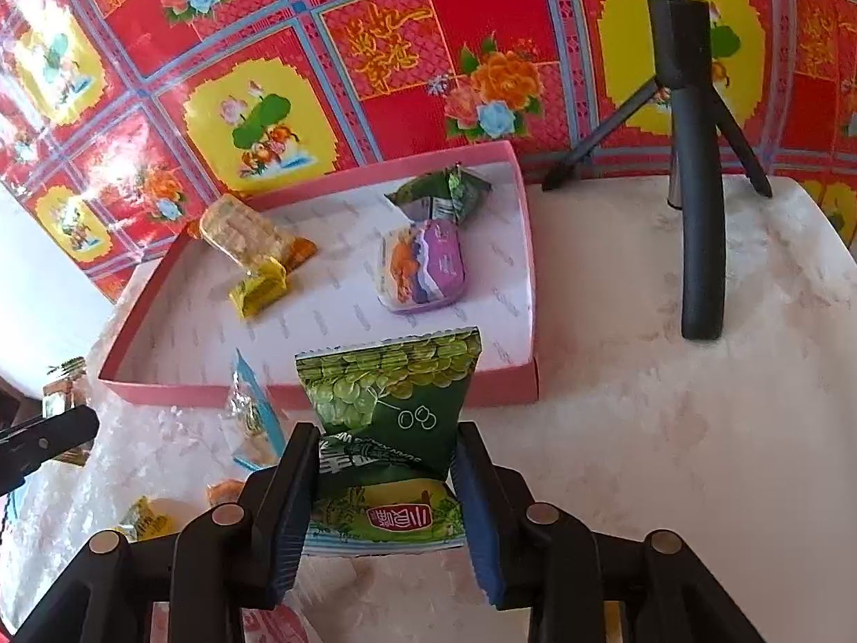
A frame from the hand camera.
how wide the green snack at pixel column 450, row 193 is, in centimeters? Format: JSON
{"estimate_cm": 3.0}
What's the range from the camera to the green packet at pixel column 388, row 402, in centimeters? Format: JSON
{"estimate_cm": 10.3}
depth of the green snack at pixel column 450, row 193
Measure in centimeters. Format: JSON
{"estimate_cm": 24.1}
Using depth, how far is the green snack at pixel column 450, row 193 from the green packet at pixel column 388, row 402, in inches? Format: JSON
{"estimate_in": 6.7}
